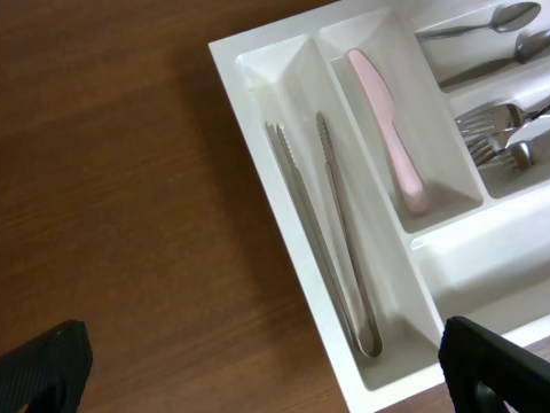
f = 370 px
pointing at the spoon at (502, 24): required horizontal and vertical move
24.6 centimeters to the right, 7.4 centimeters up.
how far do the fingers have to go forward to get to the spoon at (502, 24)
36.2 centimeters.
Hey, is the pink knife within 48 centimeters of your fingertips right now?
Yes.
